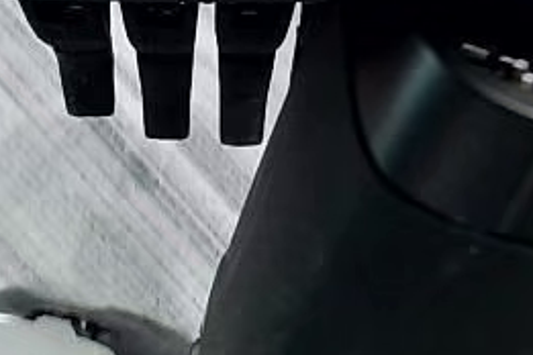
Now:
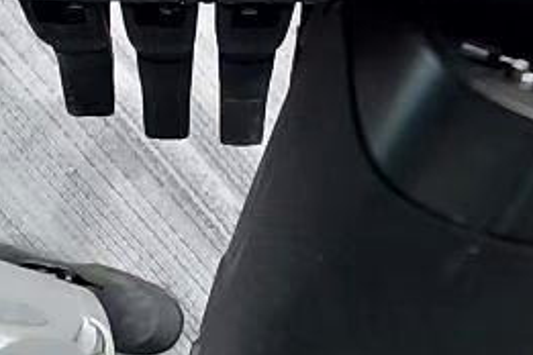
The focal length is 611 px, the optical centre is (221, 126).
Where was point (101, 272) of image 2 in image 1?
[116, 316]
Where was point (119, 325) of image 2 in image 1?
out of view
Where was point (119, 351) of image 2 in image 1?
out of view
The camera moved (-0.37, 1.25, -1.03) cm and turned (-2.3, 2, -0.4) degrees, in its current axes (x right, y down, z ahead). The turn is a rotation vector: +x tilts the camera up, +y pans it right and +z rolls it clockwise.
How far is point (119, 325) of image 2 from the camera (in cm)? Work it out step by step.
Match in image 1: out of view, so can't triangulate
Depth ≈ 49.7 cm
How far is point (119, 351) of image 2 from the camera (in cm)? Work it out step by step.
Match in image 1: out of view, so can't triangulate
Depth ≈ 50.8 cm
